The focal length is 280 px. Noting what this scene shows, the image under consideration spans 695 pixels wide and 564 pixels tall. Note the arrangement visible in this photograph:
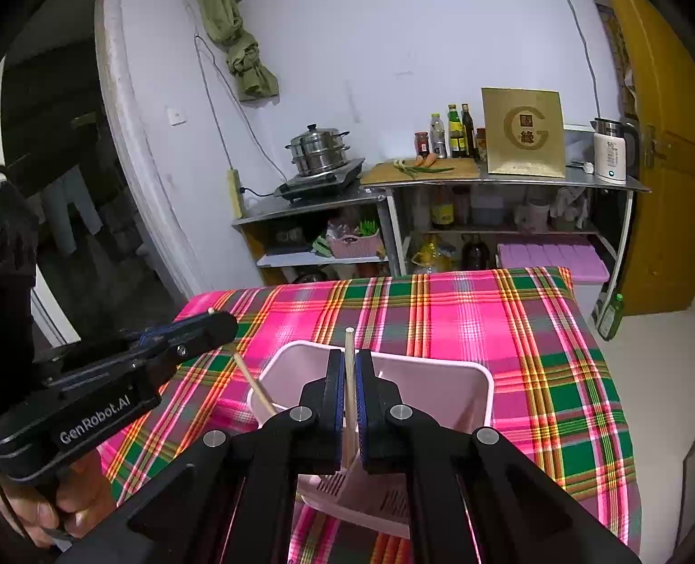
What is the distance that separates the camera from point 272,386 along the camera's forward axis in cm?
18.3

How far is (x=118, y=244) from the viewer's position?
2336 millimetres

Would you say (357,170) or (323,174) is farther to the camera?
(357,170)

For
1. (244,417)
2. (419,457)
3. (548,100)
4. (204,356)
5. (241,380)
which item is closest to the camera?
(419,457)

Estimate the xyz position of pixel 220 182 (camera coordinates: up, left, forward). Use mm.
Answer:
(459, 581, 1120)

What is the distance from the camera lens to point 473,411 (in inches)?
5.79

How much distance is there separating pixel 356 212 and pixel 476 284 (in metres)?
0.769

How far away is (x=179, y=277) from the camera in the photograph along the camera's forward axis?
43.57 inches

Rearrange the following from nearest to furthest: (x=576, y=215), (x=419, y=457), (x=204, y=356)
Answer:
1. (x=419, y=457)
2. (x=204, y=356)
3. (x=576, y=215)

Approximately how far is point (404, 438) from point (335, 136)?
121.2 centimetres

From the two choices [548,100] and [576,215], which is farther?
[576,215]

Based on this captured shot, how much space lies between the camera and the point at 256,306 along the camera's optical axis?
0.514 metres

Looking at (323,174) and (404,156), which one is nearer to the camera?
(323,174)

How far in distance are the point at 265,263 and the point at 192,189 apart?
530 mm

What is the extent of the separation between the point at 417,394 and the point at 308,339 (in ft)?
0.842

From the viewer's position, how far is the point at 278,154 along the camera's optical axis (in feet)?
4.727

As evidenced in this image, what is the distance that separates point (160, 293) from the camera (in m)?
2.360

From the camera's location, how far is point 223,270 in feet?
3.949

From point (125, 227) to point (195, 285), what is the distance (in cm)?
223.6

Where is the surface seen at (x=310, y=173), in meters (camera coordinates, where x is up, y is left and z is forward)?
(0.470, 0.162, 1.137)

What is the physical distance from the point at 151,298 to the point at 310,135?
237.8 centimetres

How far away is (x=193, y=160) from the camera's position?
979 millimetres

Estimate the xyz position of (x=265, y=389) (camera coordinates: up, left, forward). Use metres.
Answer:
(-0.075, 0.057, 0.177)
